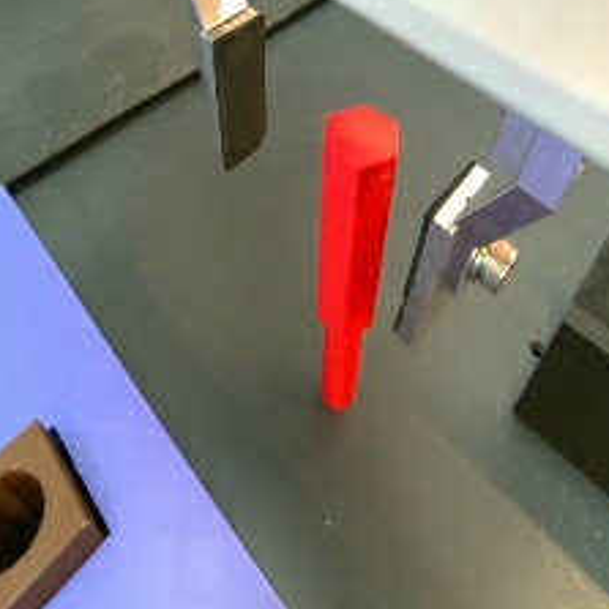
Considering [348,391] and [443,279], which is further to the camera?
[348,391]

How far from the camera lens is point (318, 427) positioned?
183mm

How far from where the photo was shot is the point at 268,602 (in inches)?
4.01

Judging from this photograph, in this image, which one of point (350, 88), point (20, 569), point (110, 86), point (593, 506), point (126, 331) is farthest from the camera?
point (350, 88)

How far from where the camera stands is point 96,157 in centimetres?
27.6

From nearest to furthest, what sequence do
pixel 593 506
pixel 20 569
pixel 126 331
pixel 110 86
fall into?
pixel 20 569 → pixel 593 506 → pixel 126 331 → pixel 110 86

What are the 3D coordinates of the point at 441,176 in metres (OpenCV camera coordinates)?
(0.084, -0.060, 0.267)

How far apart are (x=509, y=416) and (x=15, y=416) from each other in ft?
0.612

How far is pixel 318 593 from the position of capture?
151 mm

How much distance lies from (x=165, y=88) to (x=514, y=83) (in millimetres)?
289

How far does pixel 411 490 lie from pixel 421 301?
74 millimetres

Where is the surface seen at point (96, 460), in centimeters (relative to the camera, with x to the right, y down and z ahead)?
(-5.9, 3.3, 11.9)

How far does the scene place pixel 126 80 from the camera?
289mm

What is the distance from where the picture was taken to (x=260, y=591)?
103 millimetres

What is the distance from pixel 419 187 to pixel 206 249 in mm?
131

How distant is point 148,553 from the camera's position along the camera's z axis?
10.7cm

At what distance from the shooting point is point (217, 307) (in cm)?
21.6

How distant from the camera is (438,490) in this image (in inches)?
6.71

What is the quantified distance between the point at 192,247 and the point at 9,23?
0.511 feet

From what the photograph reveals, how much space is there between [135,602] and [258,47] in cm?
11.9

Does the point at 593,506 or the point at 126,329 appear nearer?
the point at 593,506

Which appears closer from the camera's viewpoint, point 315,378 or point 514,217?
point 514,217

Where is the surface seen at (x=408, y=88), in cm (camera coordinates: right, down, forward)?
(7.7, -11.9, 31.8)
